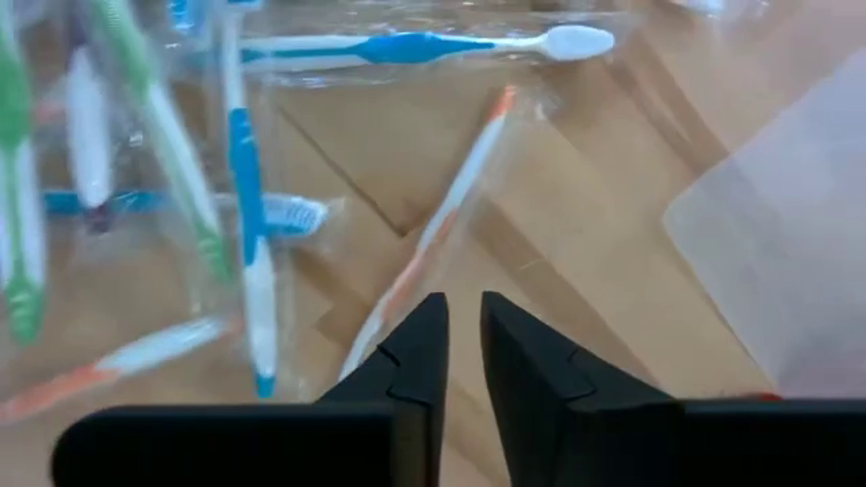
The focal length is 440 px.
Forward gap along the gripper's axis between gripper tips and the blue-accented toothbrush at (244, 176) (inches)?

2.9 inches from the fingertips.

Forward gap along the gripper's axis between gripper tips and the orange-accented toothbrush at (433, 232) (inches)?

3.5 inches from the fingertips.

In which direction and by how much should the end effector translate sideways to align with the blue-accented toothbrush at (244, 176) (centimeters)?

Roughly 8.4 centimeters to the left.

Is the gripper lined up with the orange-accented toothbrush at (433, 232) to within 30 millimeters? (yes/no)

yes

